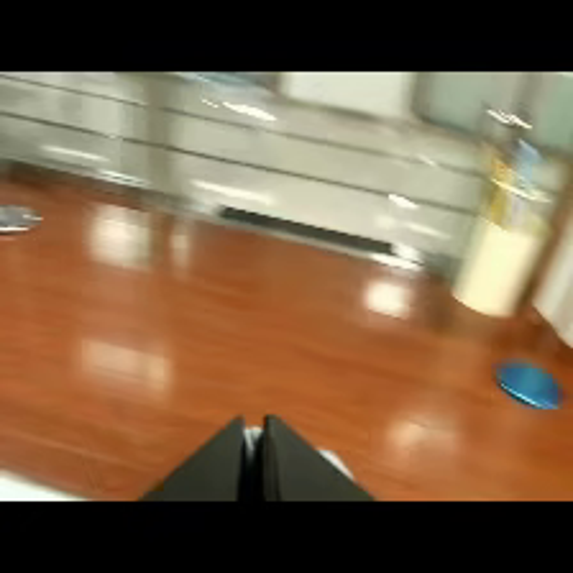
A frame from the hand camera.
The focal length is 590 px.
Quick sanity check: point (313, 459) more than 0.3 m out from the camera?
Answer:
No.
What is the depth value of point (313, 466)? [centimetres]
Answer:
About 14.9 cm.
